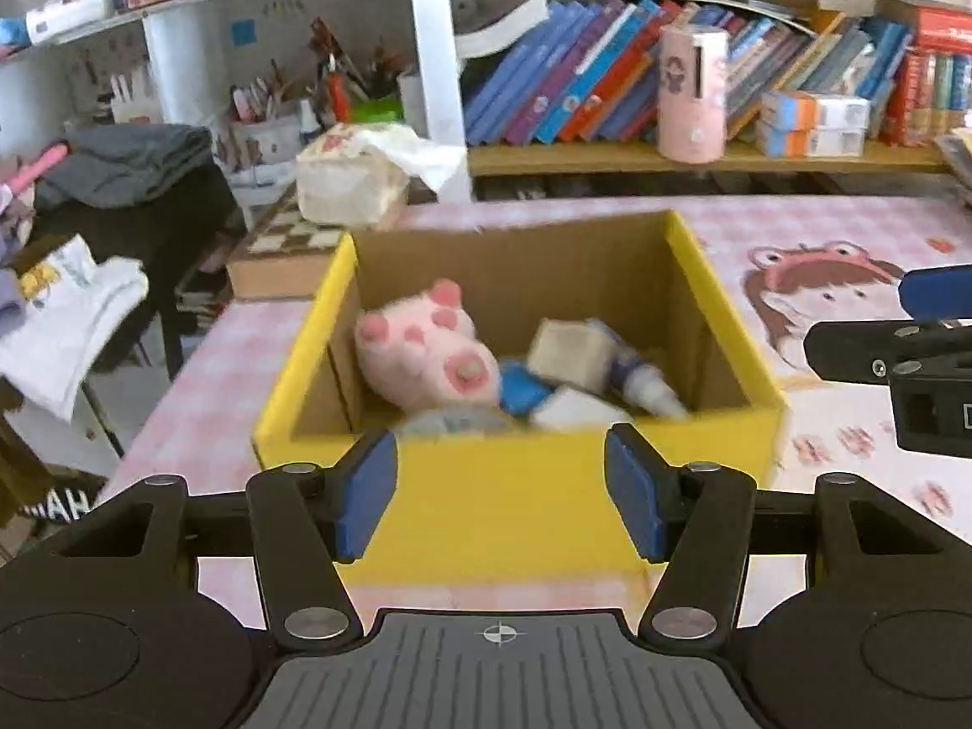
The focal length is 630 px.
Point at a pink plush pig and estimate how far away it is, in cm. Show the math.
Pixel: (418, 351)
Edge pixels: (370, 385), (475, 338)
Size in the image = √((475 − 370)² + (385 − 338)²) = 115 px
Actual size ≈ 7.8 cm
Distance = focal length × actual size / size in the image = 630 × 7.8 / 115 = 42.7 cm
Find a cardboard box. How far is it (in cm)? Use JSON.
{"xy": [517, 506], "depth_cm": 27.4}
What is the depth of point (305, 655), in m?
0.055
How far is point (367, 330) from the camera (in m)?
0.399
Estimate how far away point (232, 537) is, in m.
0.086
